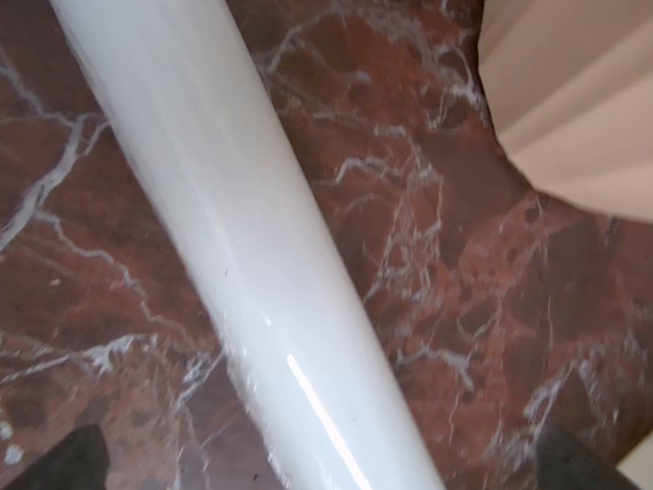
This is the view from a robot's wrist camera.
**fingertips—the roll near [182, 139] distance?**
3.8 in away.

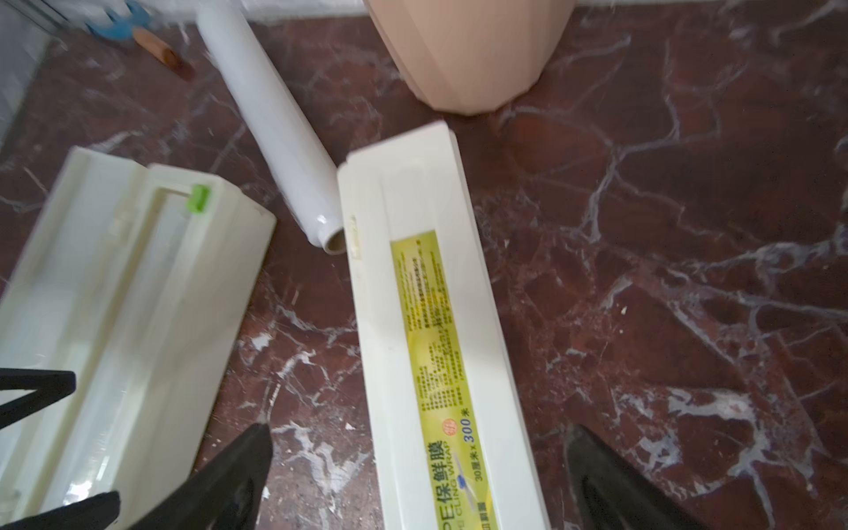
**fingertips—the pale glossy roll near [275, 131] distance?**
11.7 in away.

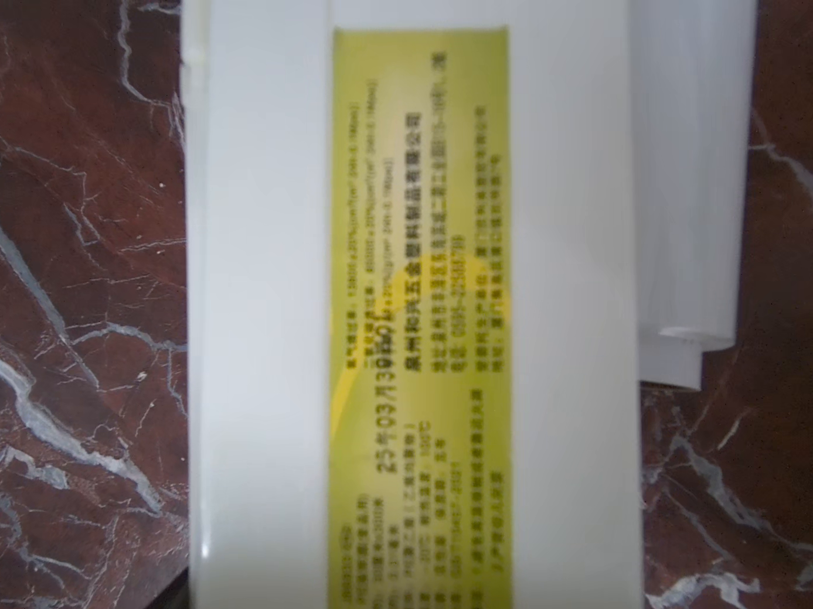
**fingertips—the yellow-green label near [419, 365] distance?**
2.3 in away.

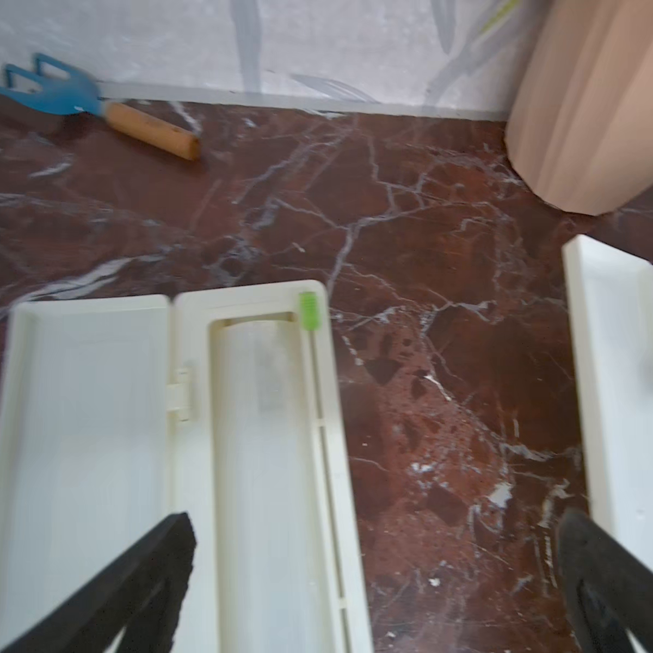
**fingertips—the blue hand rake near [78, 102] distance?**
16.6 in away.

